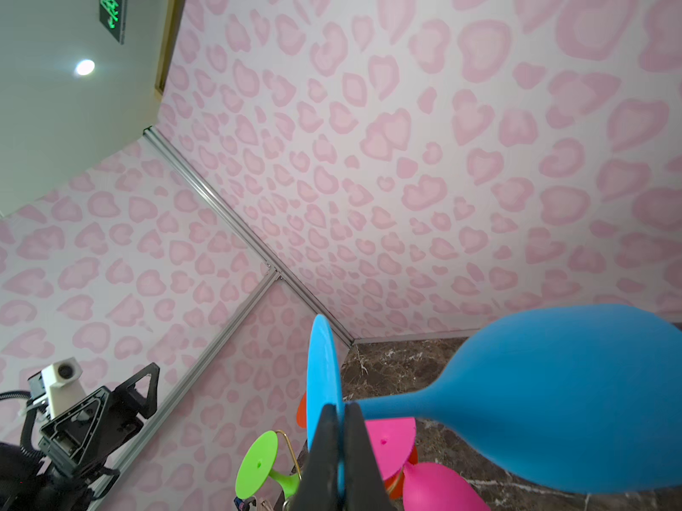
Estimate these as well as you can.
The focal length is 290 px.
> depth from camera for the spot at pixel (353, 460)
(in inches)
About 2.7 inches from the camera.
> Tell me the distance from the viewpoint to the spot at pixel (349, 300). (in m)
About 0.969 metres.
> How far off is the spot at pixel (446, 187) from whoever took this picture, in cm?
The depth is 55.6 centimetres.
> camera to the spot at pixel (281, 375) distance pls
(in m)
Close to 0.954 metres.
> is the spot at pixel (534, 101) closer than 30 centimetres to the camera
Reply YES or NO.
NO
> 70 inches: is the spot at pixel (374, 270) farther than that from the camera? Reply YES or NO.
NO
